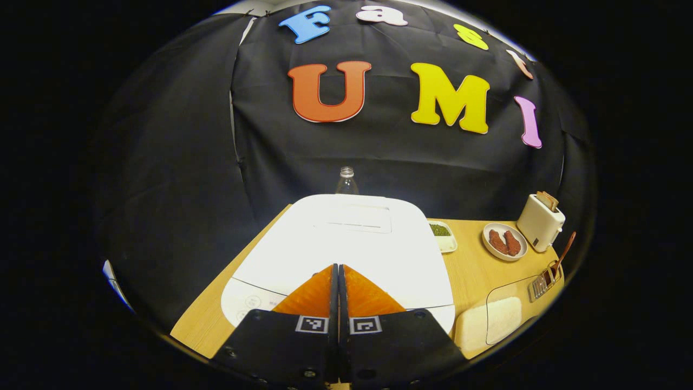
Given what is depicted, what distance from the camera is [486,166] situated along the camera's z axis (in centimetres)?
53.8

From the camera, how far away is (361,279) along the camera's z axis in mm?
126

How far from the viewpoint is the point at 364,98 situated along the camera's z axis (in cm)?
51.5

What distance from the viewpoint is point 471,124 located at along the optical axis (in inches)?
19.08

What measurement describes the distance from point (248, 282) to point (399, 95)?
683 mm

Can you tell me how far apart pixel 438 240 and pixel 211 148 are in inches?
35.64

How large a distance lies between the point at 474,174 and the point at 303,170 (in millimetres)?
709

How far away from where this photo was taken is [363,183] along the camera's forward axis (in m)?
0.67

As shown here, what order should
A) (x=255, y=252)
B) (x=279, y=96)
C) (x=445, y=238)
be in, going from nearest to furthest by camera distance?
(x=255, y=252) < (x=445, y=238) < (x=279, y=96)

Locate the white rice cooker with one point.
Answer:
[346, 238]

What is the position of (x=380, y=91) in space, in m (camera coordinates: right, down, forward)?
(0.120, -0.421, 0.493)

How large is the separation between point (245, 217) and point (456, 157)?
3.289ft

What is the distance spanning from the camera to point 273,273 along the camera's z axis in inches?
6.42

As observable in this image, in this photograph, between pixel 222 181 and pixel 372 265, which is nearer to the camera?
pixel 372 265

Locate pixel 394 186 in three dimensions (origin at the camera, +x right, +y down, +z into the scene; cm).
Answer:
(19.1, -4.9, 65.6)

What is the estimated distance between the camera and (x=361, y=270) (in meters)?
0.18

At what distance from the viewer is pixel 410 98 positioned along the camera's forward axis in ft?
1.60

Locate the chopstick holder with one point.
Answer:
(544,283)

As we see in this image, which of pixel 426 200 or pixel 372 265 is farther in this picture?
pixel 426 200

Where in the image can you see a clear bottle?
[346,181]
